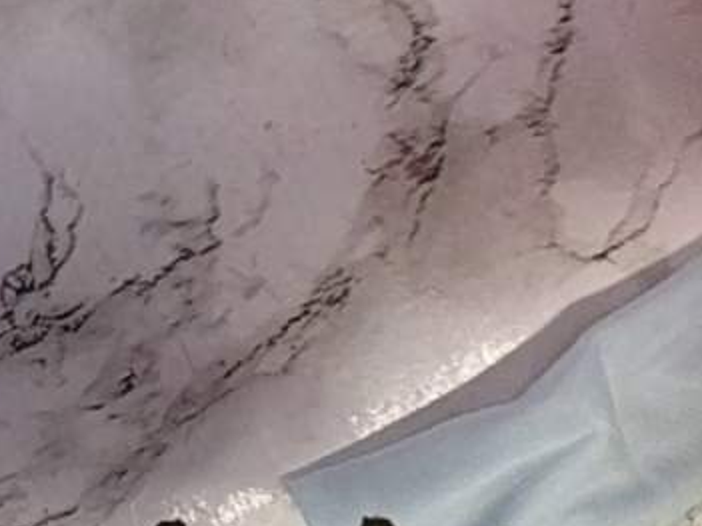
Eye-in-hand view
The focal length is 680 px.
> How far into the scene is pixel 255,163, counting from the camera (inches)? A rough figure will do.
5 in
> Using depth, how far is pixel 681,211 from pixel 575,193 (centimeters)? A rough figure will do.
3 cm
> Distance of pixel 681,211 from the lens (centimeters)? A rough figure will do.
15 cm
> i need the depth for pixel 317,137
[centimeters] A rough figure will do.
13 cm
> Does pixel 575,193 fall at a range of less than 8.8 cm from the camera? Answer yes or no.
No
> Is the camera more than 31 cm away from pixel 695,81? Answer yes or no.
No
